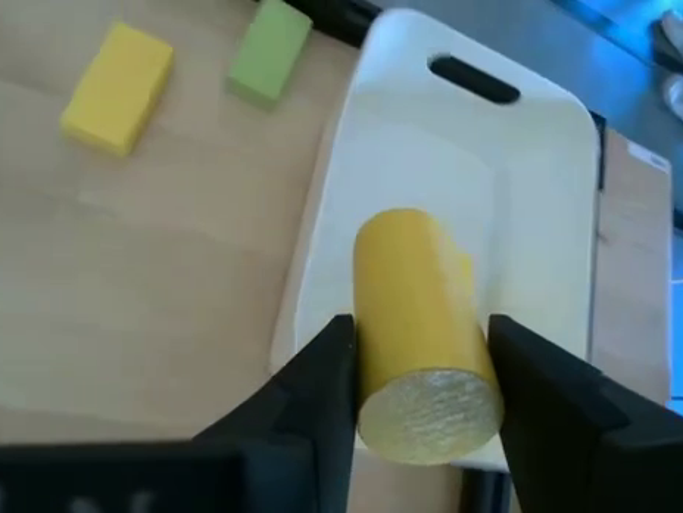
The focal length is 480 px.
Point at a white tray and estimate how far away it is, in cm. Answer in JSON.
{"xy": [542, 164], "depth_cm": 29.6}
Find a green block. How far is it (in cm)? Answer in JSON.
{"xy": [270, 49], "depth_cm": 27.5}
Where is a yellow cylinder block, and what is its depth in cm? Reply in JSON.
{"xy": [417, 339], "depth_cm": 9.2}
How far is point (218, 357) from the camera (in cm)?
24.5
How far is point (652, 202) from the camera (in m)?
0.41
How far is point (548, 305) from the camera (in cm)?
26.4
